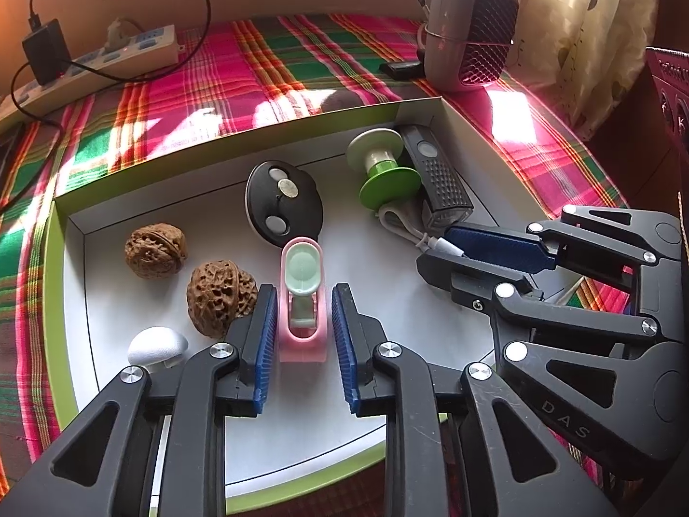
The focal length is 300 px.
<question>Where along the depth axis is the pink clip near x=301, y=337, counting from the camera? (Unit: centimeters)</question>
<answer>10</answer>
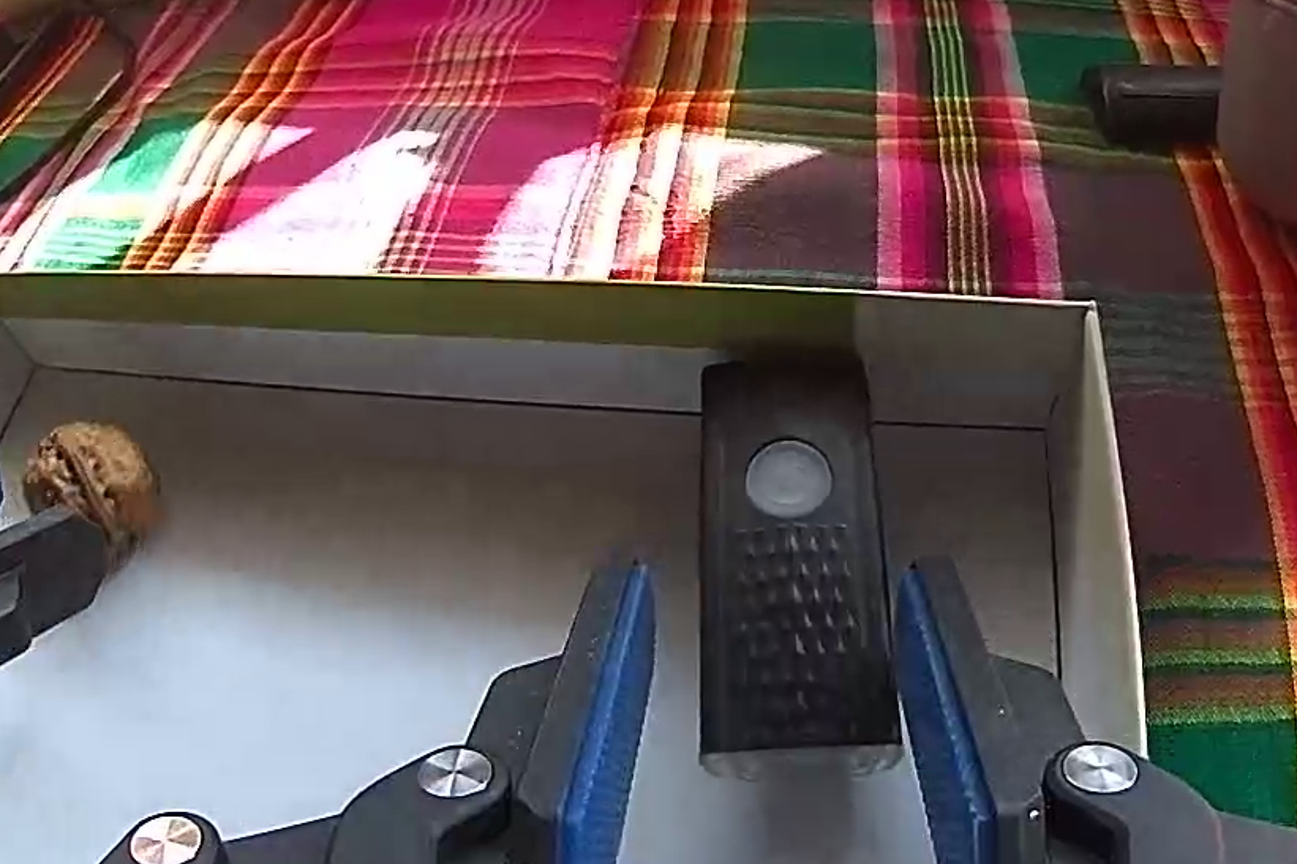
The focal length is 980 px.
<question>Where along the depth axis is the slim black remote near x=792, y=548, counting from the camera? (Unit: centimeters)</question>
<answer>14</answer>
